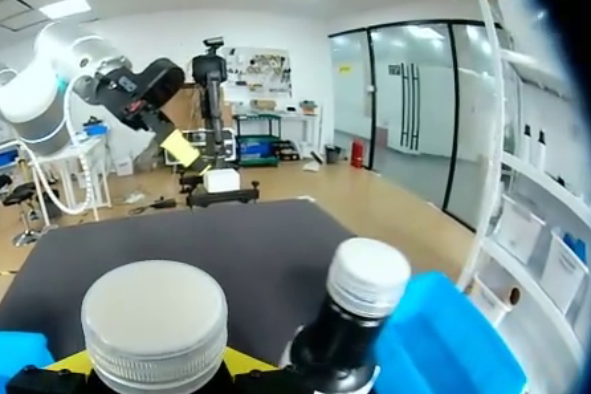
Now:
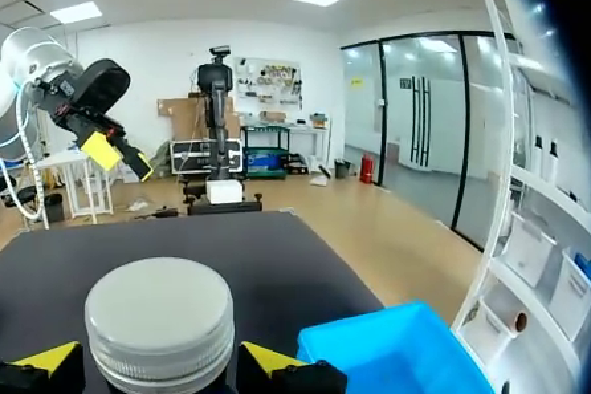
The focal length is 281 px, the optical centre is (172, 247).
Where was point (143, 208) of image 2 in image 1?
[141, 200]
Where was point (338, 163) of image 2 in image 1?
[329, 149]
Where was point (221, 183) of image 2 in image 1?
[218, 172]
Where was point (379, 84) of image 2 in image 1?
[368, 70]
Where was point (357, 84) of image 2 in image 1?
[345, 71]
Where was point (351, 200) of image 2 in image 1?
[344, 185]
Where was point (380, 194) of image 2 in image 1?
[372, 177]
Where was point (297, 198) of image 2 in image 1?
[292, 184]
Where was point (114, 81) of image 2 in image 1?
[171, 79]
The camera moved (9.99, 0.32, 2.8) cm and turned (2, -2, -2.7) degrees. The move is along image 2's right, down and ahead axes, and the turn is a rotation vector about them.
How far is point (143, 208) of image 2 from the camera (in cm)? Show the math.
Match in image 1: (141, 200)
Lens distortion: small
Corrected for the turn = (141, 200) rotated by (-2, 2, 2.7) degrees = (153, 209)
Disparity in x = 153 − 143 = 10 px
Pixels from centre = 153 − 172 = -19 px
Depth = (focal length × move right − pixels from centre × move ahead) / disparity = (281 × 9.99 − (-19) × 2.8) / 10 = (2807.19 − (-53.2)) / 10 = 2860.39 / 10 = 286.0 cm
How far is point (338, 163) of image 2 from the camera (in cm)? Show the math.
Match in image 1: (329, 149)
Lens distortion: too large to triangulate
Estimated depth ≈ 362.0 cm
